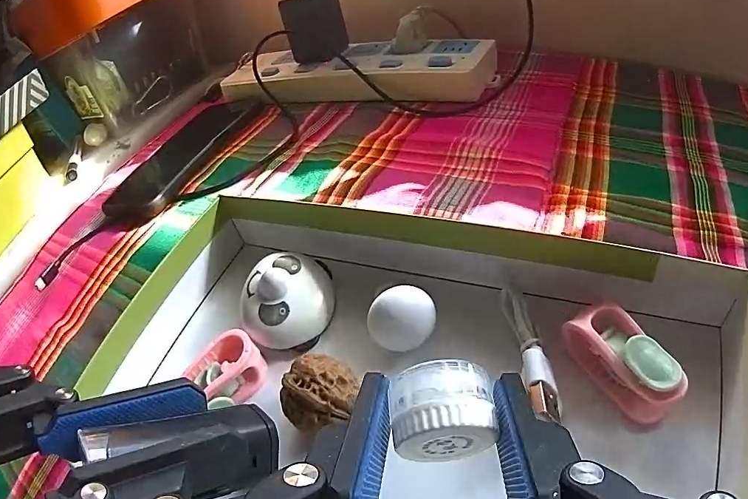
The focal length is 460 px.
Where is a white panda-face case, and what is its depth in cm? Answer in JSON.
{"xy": [286, 297], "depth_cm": 17.8}
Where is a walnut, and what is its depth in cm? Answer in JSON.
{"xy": [314, 392], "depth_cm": 14.3}
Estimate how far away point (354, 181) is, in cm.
25.6
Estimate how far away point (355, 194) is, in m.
0.248
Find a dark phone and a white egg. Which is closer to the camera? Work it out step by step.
Dark phone: at (181, 161), depth ≈ 29.9 cm
White egg: at (402, 318), depth ≈ 16.2 cm
Comparison: 16.2 < 29.9
Answer: white egg
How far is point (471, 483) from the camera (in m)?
0.138
